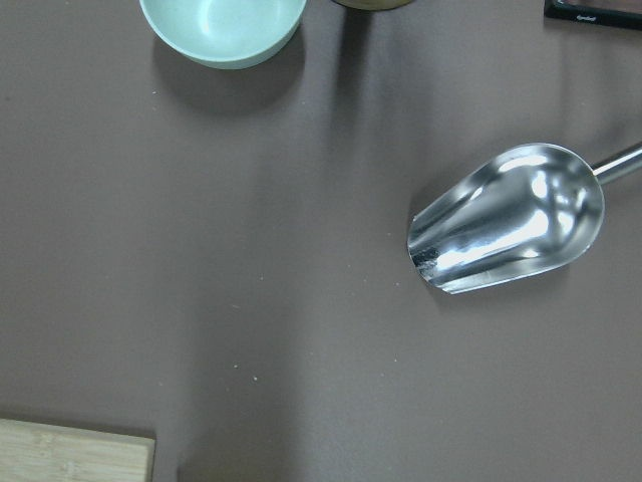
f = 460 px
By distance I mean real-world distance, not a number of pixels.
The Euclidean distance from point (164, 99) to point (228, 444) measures 30 cm.
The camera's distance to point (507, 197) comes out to 37 cm.
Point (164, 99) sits 41 cm from the camera.
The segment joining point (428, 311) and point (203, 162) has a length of 23 cm.
